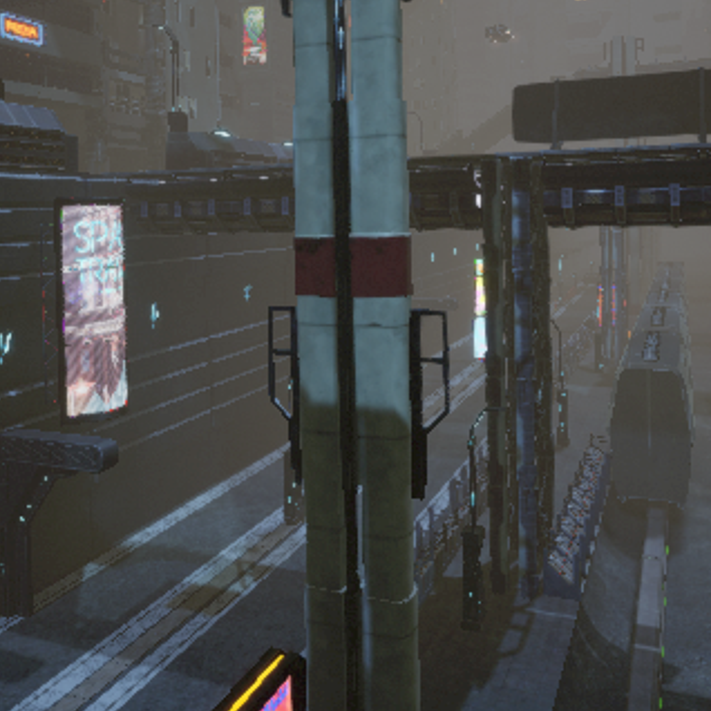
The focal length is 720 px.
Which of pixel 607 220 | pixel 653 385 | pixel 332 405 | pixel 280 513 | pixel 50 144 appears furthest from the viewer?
pixel 280 513

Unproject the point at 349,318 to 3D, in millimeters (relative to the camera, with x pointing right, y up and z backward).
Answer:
(-58, 769, -13112)

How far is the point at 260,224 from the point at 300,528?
1053 cm

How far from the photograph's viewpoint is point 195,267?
90.6 ft

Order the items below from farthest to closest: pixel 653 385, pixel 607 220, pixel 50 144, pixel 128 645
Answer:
1. pixel 653 385
2. pixel 50 144
3. pixel 128 645
4. pixel 607 220

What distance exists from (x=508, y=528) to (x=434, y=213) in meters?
9.55

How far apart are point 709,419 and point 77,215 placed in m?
33.5

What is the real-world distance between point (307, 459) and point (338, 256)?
12.8 feet

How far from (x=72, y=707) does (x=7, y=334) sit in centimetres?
933

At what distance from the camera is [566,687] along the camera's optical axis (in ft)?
58.0

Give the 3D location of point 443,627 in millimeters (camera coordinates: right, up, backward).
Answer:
(2378, -6684, -19835)

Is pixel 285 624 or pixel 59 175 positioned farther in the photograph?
pixel 59 175

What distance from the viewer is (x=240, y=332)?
101 ft

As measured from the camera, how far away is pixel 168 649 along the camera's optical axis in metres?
19.8

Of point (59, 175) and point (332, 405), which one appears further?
point (59, 175)

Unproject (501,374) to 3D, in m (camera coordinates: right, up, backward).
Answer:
(4.07, -0.37, -19.76)

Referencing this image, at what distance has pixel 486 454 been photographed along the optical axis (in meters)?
32.1

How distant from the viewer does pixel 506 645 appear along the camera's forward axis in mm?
18907

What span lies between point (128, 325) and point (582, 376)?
29856 mm

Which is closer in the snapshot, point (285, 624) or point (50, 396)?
point (285, 624)

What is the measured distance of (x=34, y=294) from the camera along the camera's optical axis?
21.3 meters

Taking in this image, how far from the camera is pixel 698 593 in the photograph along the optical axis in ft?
74.1

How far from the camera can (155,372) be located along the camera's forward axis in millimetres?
26253
